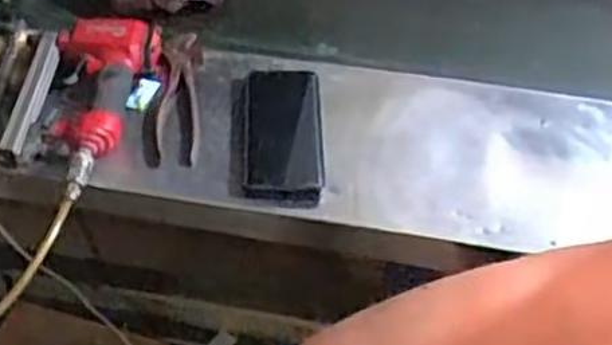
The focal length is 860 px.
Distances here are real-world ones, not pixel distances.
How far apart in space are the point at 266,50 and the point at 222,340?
556 millimetres

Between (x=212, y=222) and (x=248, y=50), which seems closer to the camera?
(x=212, y=222)

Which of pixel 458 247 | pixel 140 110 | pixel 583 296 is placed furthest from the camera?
pixel 140 110

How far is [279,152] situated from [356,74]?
0.426 feet

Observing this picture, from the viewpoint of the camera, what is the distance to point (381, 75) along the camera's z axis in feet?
2.950

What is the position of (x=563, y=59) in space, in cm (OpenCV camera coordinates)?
(32.5, -14.3, 109.4)

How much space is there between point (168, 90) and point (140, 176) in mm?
120

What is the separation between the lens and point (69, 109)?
0.862m

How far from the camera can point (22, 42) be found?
3.020ft

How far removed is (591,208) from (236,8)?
447mm

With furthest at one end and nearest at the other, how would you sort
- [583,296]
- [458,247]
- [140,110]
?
1. [140,110]
2. [458,247]
3. [583,296]

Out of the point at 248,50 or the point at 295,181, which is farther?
the point at 248,50

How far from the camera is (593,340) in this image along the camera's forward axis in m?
0.393

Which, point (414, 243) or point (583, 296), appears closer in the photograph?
point (583, 296)

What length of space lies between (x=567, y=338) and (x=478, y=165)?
0.448 metres

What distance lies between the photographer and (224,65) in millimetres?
919

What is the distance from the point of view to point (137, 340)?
3.695 ft

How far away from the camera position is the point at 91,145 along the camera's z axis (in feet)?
2.694

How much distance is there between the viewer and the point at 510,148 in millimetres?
847

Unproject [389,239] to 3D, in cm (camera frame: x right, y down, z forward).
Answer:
(7.7, 6.2, 80.1)

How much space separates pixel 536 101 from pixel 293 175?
26.2cm

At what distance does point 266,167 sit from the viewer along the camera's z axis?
2.703 ft

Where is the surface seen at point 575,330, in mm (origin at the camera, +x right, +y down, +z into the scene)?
(121, 71, 395)
